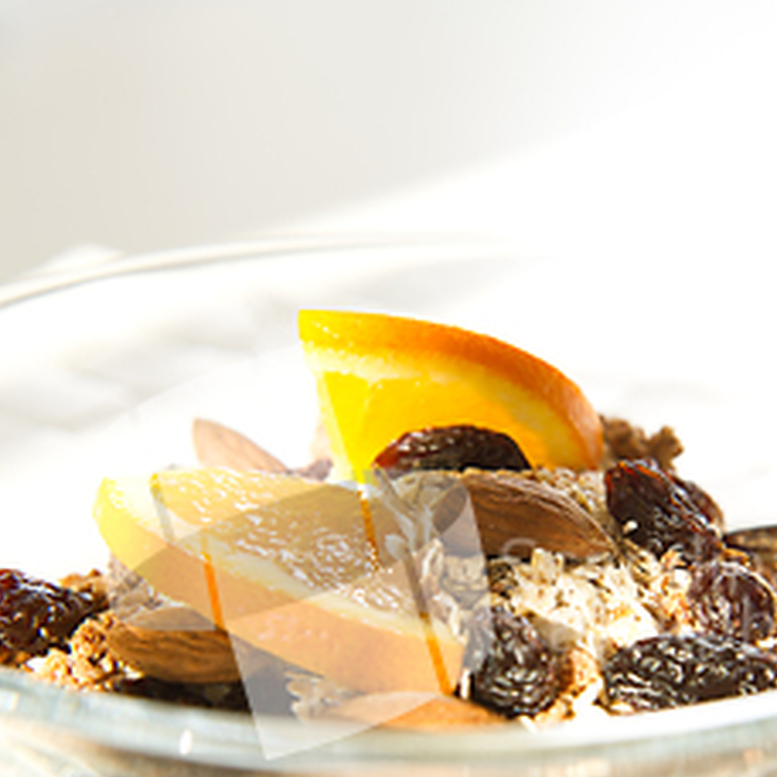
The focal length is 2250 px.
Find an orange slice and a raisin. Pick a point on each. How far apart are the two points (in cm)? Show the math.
Orange slice: at (281, 574), depth ≈ 24.5 cm
Raisin: at (690, 673), depth ≈ 24.2 cm
Gap in the image plane ≈ 4.6 cm
Depth gap = 24.5 − 24.2 = 0.3 cm
Total distance = √(gap in the image plane² + depth gap²) = √(4.6² + 0.3²) = 4.6 cm
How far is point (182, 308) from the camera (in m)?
0.32
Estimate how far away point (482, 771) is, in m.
0.20
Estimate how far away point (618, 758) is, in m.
0.20
